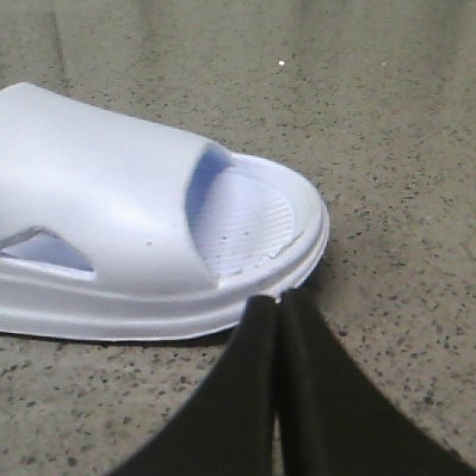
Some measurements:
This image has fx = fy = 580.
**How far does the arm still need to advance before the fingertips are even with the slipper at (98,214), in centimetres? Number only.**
6.6

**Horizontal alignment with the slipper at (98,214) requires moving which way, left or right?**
left

